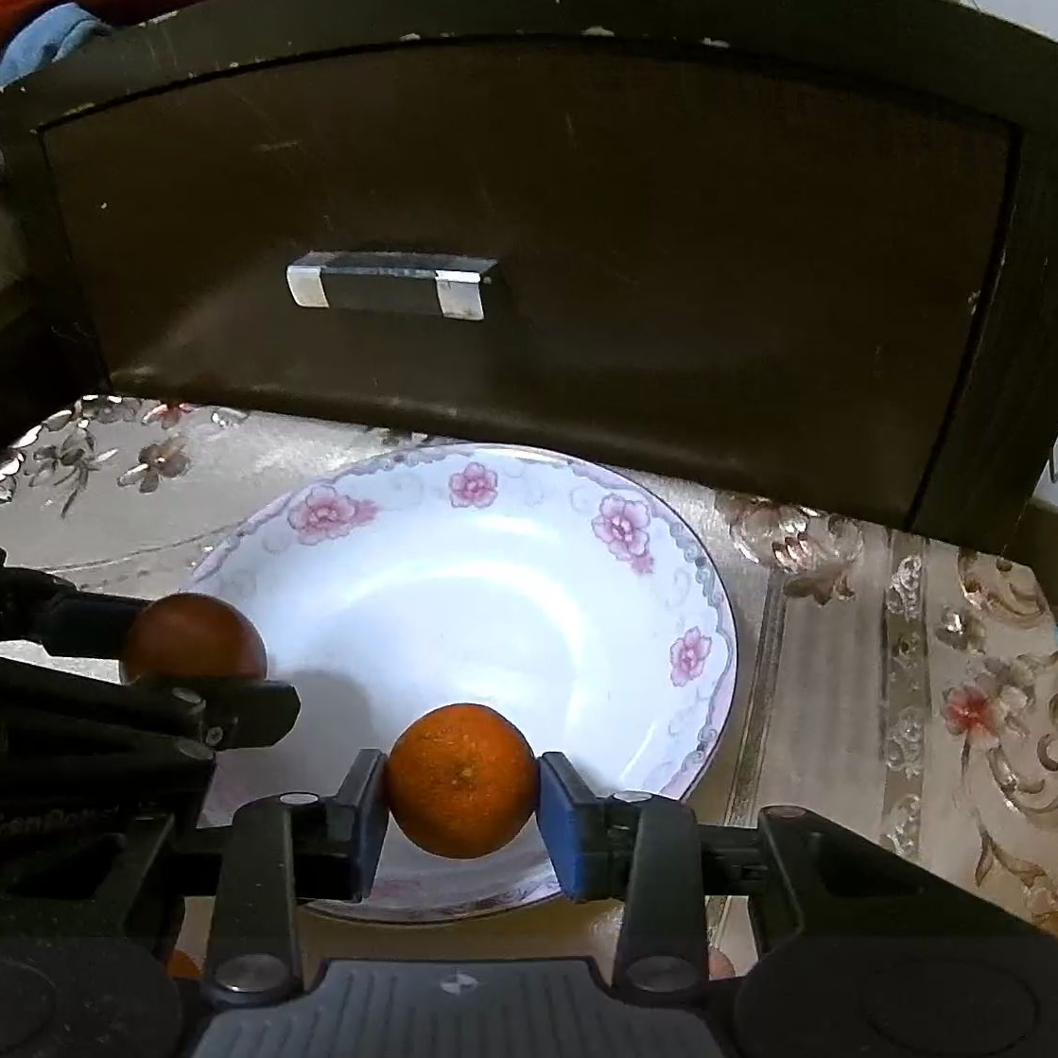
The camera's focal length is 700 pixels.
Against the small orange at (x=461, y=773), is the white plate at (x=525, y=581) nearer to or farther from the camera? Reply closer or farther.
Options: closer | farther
farther
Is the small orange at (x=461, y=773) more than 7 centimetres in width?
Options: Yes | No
No
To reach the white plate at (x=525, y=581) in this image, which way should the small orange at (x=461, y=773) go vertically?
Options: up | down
up
